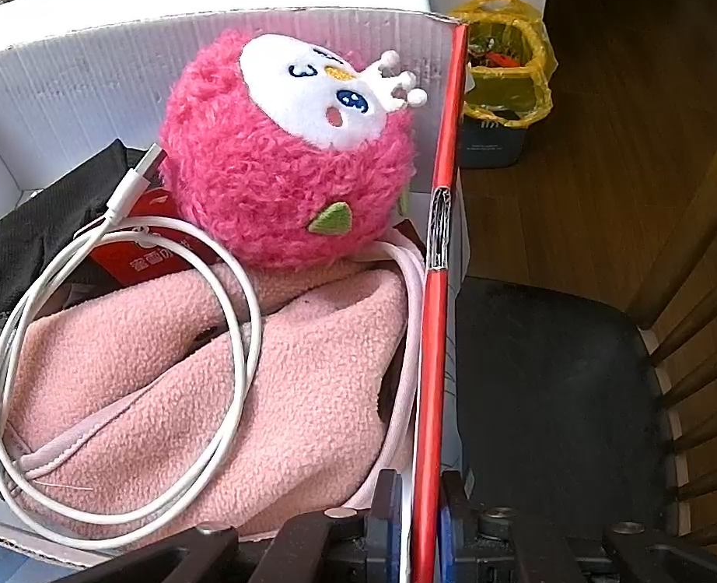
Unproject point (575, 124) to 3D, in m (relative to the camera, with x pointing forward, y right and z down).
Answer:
(1.337, 0.527, -0.426)

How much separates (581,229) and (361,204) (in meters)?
1.075

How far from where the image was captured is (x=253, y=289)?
0.201 metres

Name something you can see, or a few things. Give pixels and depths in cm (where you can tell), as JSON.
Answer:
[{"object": "white cable", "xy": [126, 372]}, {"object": "pink fleece cloth", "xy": [188, 388], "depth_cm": 19.2}]

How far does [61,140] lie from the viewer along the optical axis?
294 millimetres

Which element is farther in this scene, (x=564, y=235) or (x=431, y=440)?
(x=564, y=235)

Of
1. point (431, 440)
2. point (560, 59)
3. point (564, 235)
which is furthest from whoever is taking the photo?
point (560, 59)

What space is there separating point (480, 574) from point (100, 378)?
6.07 inches

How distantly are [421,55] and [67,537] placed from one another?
0.733 ft

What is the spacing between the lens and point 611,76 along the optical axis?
4.762 feet

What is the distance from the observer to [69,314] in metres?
0.200

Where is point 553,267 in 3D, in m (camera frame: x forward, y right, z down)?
(1.110, 0.385, -0.052)

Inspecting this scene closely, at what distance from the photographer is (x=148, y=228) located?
211mm

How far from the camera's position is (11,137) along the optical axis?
29.1 centimetres

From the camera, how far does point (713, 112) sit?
137.9cm

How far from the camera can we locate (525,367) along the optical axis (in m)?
0.623

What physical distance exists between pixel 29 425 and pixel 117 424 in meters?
0.041

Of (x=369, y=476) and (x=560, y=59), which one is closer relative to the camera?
(x=369, y=476)
